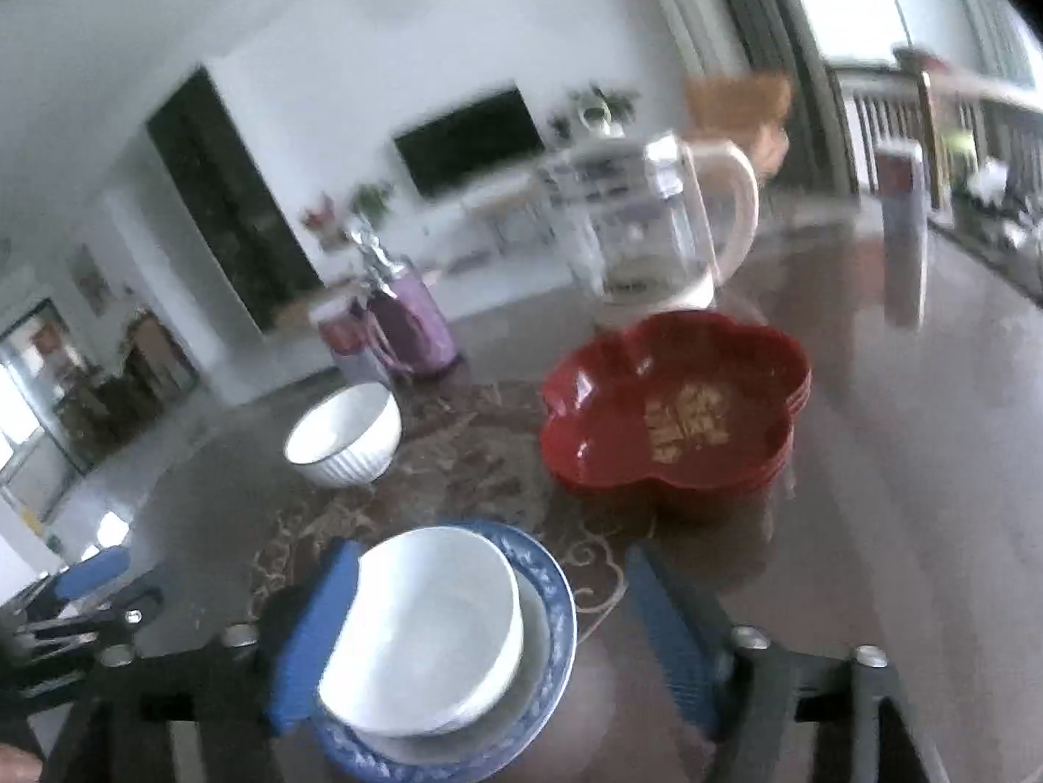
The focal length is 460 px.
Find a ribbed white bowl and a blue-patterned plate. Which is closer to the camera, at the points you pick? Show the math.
Ribbed white bowl: at (366, 446), depth ~ 36.7 cm
Blue-patterned plate: at (456, 760), depth ~ 15.5 cm
Compare the depths: 15.5 < 36.7
Answer: blue-patterned plate
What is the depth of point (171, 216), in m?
2.932
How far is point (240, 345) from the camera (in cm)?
374.5
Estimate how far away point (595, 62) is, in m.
2.078
